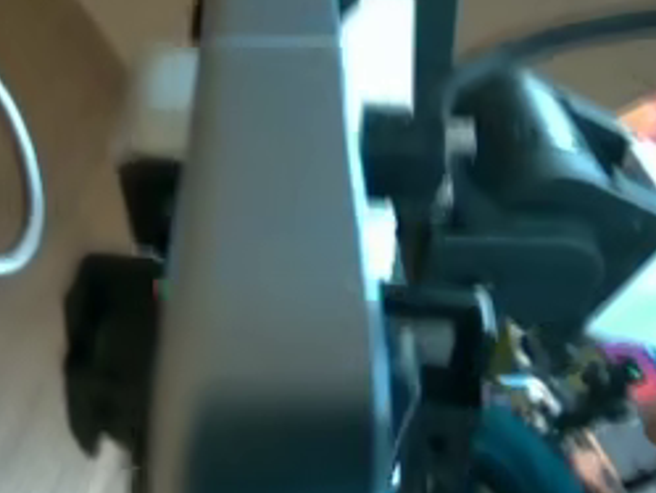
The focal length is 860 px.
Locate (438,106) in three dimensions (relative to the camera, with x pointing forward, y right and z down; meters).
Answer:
(0.246, 0.031, -0.040)

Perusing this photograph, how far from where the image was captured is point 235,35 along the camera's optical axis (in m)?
0.091

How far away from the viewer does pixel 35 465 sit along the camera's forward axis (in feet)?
1.664

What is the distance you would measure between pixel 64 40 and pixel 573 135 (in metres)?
0.614

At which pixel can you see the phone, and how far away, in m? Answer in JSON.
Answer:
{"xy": [264, 238], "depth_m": 0.069}

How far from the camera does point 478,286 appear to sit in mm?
260

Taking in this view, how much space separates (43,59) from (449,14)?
22.55 inches

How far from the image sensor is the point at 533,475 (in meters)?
1.825

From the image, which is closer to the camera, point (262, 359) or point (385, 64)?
point (262, 359)

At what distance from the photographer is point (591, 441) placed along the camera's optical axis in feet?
6.737

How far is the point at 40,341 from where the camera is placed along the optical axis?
558 mm

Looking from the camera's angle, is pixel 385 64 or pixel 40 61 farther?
pixel 40 61

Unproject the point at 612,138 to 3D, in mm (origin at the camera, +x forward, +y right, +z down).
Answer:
(296, 96, -37)

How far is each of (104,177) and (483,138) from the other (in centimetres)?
51.8

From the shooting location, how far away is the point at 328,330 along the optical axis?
62 mm

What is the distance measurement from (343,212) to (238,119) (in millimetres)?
16

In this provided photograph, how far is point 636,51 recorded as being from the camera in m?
0.863

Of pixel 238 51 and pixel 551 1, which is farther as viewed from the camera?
pixel 551 1
